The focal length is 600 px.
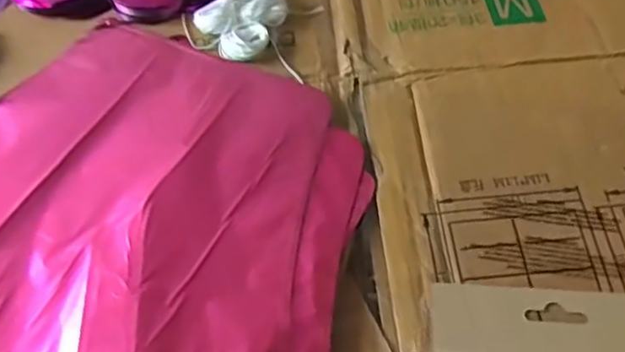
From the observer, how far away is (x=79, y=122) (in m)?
0.34

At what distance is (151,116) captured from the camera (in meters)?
0.34

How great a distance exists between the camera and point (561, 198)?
1.015 feet

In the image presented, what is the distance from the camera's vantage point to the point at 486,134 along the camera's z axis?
0.33 metres

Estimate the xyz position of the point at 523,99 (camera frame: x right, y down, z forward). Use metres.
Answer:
(0.119, -0.043, 0.340)

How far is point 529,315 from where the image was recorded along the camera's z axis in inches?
10.98

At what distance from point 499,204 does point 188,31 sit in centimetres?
22.1

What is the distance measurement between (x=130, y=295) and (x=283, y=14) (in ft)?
0.67

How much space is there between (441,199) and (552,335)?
8.4 centimetres

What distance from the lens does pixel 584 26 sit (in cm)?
37.1

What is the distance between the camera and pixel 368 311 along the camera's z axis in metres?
0.29

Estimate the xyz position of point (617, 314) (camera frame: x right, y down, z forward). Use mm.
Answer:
(142, 64, 277)

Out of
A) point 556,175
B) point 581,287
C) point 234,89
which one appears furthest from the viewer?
point 234,89

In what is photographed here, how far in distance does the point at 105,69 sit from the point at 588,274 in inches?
11.38

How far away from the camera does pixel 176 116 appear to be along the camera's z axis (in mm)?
335

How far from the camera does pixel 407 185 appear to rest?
0.32 meters

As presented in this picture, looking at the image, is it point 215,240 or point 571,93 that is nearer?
point 215,240

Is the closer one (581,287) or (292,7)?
(581,287)

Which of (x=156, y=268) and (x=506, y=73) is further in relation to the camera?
(x=506, y=73)

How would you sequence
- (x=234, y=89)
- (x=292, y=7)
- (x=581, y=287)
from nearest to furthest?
1. (x=581, y=287)
2. (x=234, y=89)
3. (x=292, y=7)

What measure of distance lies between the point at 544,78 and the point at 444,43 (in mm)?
62

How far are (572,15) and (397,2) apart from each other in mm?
109

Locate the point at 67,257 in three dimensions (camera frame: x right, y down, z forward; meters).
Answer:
(-0.120, 0.040, 0.295)
